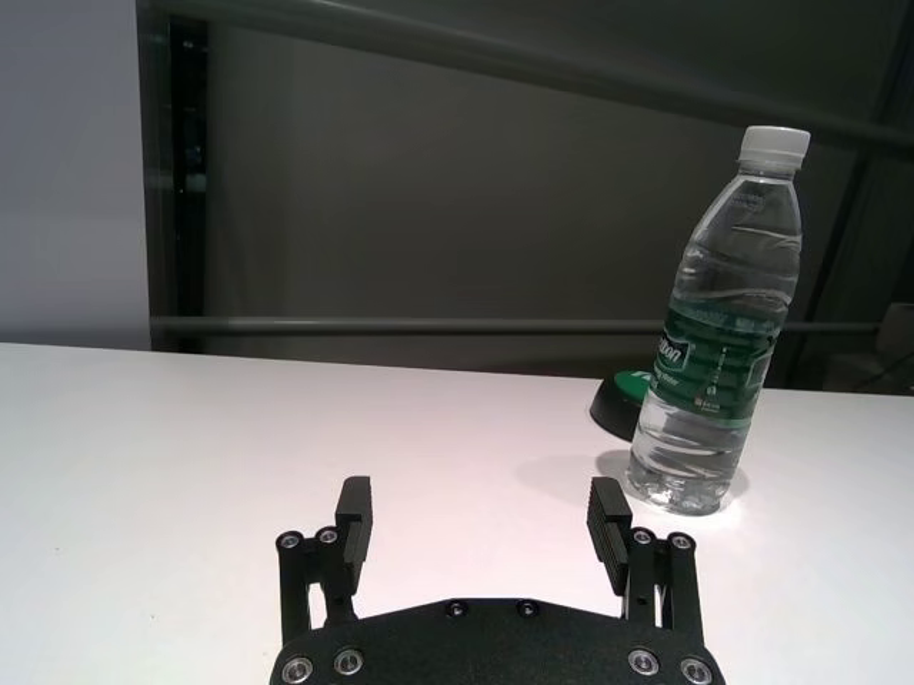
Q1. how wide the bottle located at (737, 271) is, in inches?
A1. 2.2 inches

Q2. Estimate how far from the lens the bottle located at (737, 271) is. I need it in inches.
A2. 11.1 inches

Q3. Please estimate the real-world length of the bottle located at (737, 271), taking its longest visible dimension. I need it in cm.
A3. 21.1 centimetres

